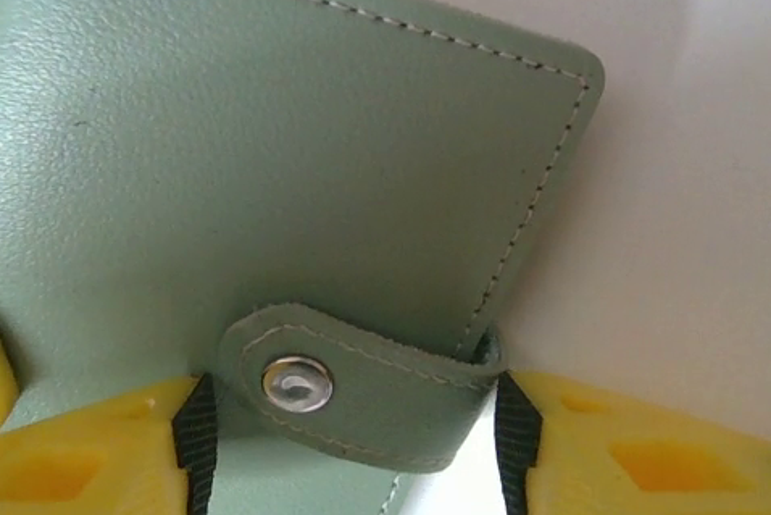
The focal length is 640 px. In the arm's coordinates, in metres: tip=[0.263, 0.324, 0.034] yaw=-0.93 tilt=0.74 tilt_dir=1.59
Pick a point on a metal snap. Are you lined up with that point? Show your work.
Metal snap: at (297, 383)
Going straight down, the gripper lands at: (355, 408)
Error right in the image ~ 0.000 m
Error up in the image ~ 0.008 m
Image right, in the arm's axes = (cos(yaw), sin(yaw)) = (cos(-0.93), sin(-0.93)) = (0.598, -0.802)
Image up, in the arm's axes = (-sin(yaw), cos(yaw)) = (0.802, 0.598)
Move = error right * image right + error up * image up = 0.000 * (0.598, -0.802) + 0.008 * (0.802, 0.598) = (0.006, 0.005) m
Target = tip + move = (0.263, 0.324) + (0.006, 0.005) = (0.269, 0.329) m
Length of the move = sqrt(0.006**2 + 0.005**2) = 0.008 m
Lined up (within 0.02 m)? 0.008 < 0.02, so yes
